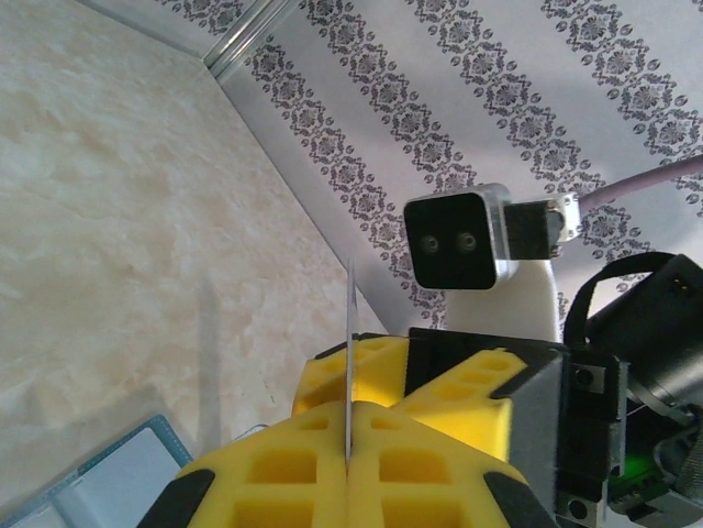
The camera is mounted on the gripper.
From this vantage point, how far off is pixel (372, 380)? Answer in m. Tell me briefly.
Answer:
About 0.163 m from the camera.
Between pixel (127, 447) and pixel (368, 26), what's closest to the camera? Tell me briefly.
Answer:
The closer one is pixel (127, 447).
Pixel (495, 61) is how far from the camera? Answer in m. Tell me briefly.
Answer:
It's 0.633 m away.
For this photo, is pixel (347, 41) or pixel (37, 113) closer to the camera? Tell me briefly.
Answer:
That's pixel (37, 113).
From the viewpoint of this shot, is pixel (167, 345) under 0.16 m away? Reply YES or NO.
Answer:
NO
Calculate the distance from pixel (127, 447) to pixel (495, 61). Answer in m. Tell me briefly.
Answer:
I'd say 0.662 m.
